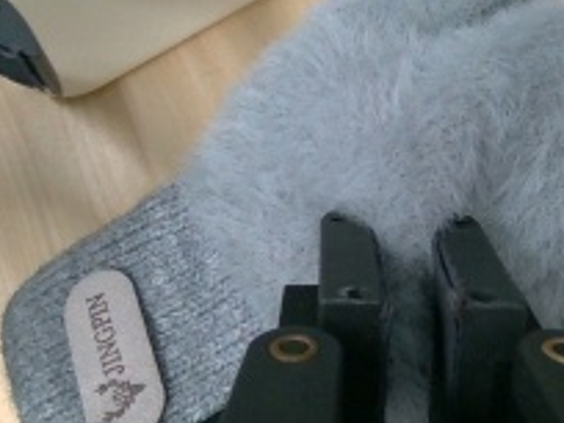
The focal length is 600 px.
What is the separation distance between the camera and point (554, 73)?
0.289 ft

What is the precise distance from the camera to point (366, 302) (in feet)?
0.233

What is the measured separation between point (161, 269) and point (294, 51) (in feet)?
0.158

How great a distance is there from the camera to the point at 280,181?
100mm

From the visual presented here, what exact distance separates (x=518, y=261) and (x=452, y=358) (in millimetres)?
25

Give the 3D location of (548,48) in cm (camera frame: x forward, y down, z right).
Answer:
(8.9, -2.5, 4.1)

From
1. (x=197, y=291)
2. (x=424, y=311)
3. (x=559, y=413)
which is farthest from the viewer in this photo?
(x=197, y=291)

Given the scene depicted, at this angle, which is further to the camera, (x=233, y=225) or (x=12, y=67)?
(x=12, y=67)

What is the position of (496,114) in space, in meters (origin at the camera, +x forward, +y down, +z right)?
(0.088, -0.015, 0.032)

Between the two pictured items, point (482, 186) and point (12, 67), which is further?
point (12, 67)

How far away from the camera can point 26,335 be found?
0.444 ft

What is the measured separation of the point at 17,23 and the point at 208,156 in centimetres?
4.7

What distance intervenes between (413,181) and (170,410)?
55 millimetres

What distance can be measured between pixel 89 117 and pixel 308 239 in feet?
0.586

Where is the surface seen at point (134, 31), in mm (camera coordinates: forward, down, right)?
(217, -64, -52)

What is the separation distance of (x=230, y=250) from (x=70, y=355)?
0.041m

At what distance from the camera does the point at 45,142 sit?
0.254 meters

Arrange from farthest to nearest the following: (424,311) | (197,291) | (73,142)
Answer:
(73,142)
(197,291)
(424,311)

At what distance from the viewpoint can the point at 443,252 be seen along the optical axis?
0.081 metres

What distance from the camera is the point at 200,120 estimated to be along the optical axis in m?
0.234

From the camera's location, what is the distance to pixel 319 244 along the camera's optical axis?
0.283ft

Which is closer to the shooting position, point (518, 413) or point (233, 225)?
point (518, 413)

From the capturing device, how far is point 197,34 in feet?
0.795
